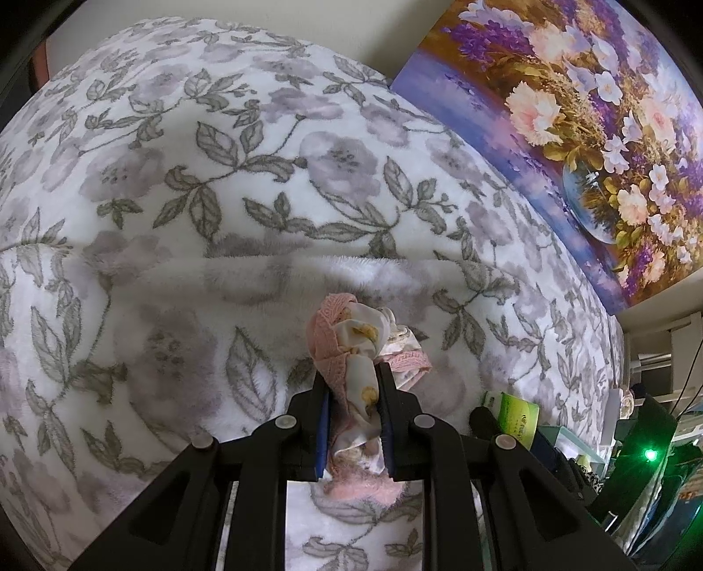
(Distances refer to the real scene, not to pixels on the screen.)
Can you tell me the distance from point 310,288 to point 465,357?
0.125 metres

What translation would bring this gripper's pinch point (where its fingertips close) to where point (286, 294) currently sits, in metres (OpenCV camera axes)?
(-0.035, -0.039, 0.014)

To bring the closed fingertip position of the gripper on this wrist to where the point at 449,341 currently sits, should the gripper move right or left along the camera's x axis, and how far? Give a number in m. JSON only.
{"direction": "right", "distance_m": 0.072}

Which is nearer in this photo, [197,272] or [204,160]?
[197,272]

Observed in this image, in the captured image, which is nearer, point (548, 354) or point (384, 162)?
point (384, 162)

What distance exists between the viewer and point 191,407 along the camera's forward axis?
0.116 metres

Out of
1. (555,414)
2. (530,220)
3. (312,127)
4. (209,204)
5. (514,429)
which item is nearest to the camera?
(209,204)

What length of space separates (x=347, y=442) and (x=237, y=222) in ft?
0.439

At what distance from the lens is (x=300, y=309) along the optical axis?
15.0 centimetres

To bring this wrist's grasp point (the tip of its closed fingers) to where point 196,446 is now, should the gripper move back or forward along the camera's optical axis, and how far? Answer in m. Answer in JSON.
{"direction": "back", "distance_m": 0.071}

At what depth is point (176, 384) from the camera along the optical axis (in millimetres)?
116

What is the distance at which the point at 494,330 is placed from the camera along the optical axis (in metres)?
0.205

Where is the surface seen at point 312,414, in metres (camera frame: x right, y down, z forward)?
(-0.012, 0.036, 0.081)

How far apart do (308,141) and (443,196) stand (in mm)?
126

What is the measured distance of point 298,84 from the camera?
0.195 meters

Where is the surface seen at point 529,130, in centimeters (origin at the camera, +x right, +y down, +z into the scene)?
(21.1, -20.2, 21.6)

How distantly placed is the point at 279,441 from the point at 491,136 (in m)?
0.353

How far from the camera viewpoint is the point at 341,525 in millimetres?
127

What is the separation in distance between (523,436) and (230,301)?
0.235 m

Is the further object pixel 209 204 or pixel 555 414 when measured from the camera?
pixel 555 414

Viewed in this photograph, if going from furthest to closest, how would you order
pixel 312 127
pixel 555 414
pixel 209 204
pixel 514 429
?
pixel 555 414, pixel 312 127, pixel 514 429, pixel 209 204

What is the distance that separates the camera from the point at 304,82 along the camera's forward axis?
0.649ft

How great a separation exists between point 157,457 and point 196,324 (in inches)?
3.18

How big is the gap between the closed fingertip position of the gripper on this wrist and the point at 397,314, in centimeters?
6.0

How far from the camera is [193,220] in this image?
13.8 centimetres

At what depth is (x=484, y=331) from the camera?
200 mm

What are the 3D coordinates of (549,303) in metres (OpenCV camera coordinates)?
(0.214, 0.002, 0.233)
